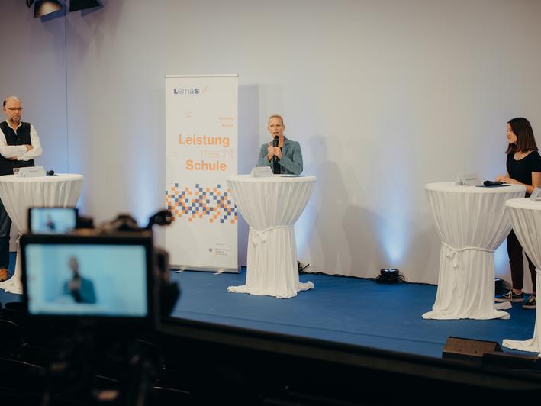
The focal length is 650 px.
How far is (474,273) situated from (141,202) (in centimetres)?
413

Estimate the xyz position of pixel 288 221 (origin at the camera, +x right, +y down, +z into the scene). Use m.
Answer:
(0.15, 0.16, 5.72)

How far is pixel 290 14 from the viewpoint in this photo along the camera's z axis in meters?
6.83

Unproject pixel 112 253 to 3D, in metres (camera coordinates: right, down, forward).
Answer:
(-0.34, 0.11, 1.41)

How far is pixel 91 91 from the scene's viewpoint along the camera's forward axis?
7.80 m

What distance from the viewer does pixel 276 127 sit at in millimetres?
6031

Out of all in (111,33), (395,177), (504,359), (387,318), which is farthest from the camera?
(111,33)

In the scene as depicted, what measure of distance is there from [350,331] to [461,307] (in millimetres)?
933

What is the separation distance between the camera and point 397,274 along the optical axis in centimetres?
648

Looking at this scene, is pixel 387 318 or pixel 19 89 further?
pixel 19 89

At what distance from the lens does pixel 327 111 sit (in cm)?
673

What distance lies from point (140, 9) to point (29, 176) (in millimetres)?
2653

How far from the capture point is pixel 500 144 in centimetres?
598

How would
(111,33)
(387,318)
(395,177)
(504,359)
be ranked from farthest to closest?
1. (111,33)
2. (395,177)
3. (387,318)
4. (504,359)

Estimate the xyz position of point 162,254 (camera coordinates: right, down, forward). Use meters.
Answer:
(-0.25, 0.12, 1.49)

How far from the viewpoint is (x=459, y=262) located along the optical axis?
500 centimetres

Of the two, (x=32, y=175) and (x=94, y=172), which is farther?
(x=94, y=172)

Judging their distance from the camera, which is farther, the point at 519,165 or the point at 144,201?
the point at 144,201

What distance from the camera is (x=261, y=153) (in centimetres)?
627

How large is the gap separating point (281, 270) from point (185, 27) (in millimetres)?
3171

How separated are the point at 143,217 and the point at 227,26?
246 centimetres

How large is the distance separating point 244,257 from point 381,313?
2.41 m

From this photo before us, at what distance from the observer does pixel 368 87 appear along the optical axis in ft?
21.4
